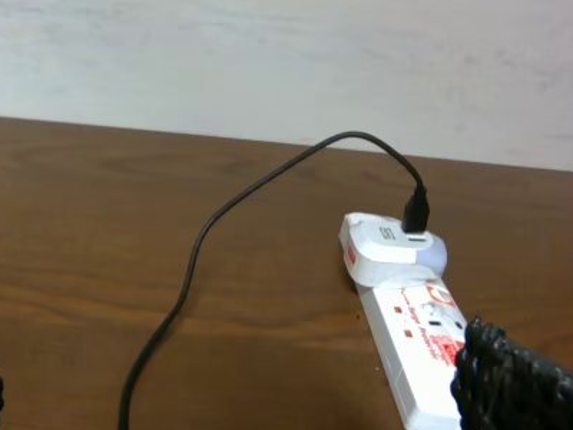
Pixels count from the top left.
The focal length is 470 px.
From the black plug, the jaws are off to the left as seen in the photo.
The correct sideways move for the gripper to line up with the white adapter is to the right.
